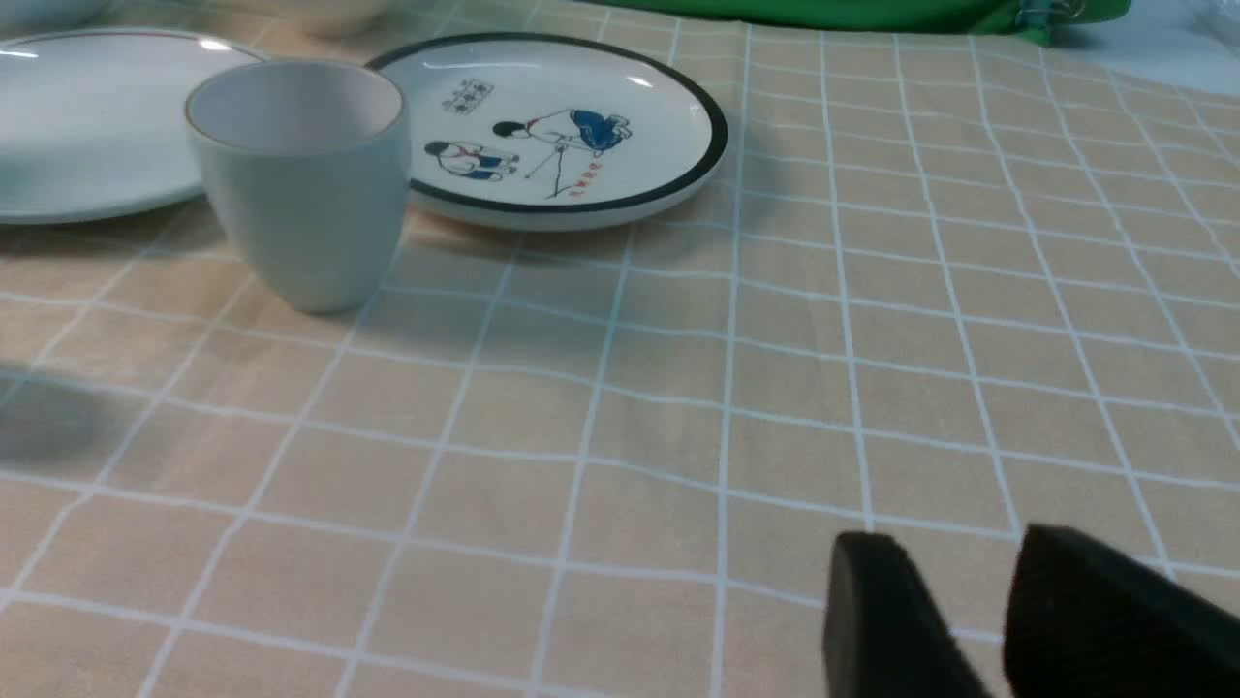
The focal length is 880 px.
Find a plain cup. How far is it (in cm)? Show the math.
Position in the image: (298, 122)
Endpoints: (291, 60), (319, 312)
Apparent span = √((319 − 291)² + (312 − 60)²) = 254 px
Actual span ≈ 9.4 cm
Distance from the camera = focal length × actual span ÷ apparent span = 880 × 9.4 ÷ 254 = 32.6 cm
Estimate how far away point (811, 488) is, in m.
0.30
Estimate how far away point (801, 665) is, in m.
0.25
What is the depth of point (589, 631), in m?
0.25
